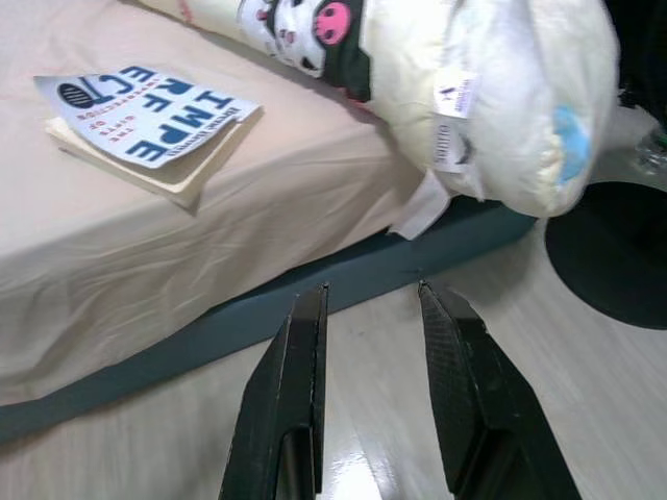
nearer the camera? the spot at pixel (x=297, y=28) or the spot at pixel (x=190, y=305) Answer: The spot at pixel (x=297, y=28).
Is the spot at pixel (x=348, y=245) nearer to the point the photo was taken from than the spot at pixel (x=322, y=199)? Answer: No.
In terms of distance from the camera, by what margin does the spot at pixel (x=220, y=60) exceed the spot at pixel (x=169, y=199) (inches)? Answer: 4.2 in.
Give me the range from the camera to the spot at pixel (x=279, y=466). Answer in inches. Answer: 2.5 in.
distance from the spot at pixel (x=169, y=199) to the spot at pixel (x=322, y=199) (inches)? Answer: 7.0 in.
